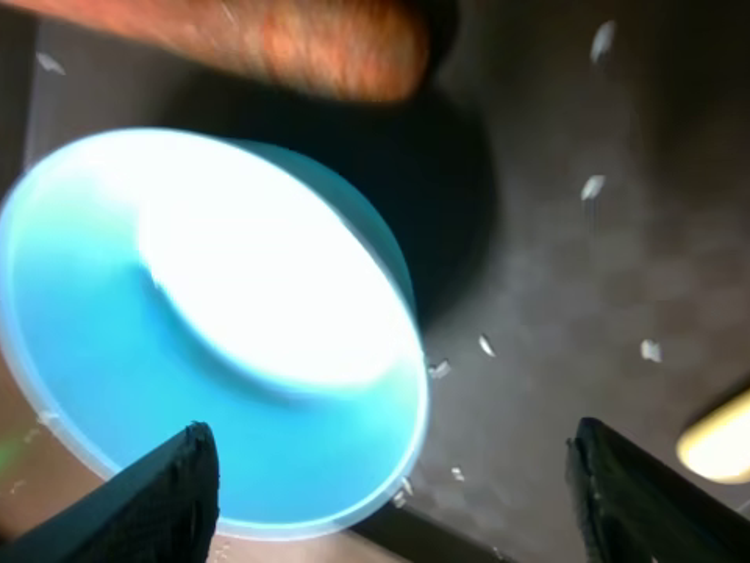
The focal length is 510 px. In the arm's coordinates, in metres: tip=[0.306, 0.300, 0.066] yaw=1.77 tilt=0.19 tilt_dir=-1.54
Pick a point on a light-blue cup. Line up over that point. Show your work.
Light-blue cup: pixel (124, 376)
Spot straight below the gripper: (428, 304)
Error right in the picture ≈ -0.099 m
Error up in the picture ≈ -0.027 m
Picture right, in the arm's axes = (cos(yaw), sin(yaw)) = (cos(1.77), sin(1.77)) = (-0.198, 0.980)
Picture up, in the arm's axes = (-sin(yaw), cos(yaw)) = (-0.980, -0.198)
Move = error right × picture right + error up × picture up = -0.099 × (-0.198, 0.980) + (-0.027) × (-0.980, -0.198) = (0.046, -0.092) m
Goal = tip + move = (0.306, 0.300) + (0.046, -0.092) = (0.352, 0.208) m
Length of the move = √(0.046² + (-0.092)²) = 0.103 m
Lined up before moving (within 0.02 m)? 0.103 ≥ 0.02, so no
